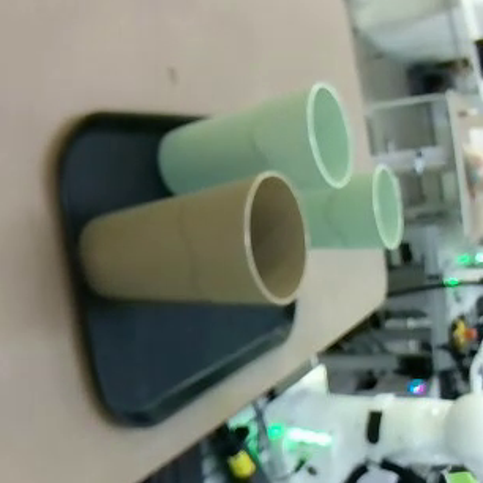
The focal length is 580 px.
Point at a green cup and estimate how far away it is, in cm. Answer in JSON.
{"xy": [294, 134], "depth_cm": 43.3}
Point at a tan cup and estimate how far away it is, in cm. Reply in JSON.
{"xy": [224, 245], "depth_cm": 34.7}
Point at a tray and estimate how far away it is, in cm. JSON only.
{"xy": [158, 352], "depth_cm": 50.5}
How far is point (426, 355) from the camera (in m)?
2.367
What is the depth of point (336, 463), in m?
0.951
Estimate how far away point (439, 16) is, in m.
3.384
